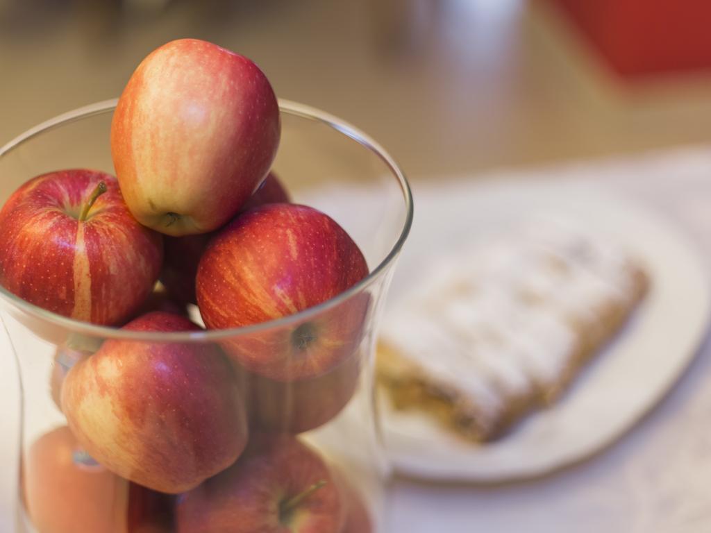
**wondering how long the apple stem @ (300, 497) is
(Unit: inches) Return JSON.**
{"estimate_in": 0.8}

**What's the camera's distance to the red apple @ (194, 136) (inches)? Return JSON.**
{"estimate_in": 17.3}

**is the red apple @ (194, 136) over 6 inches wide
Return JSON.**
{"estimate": false}

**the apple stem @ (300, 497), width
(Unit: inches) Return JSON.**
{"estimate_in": 0.1}

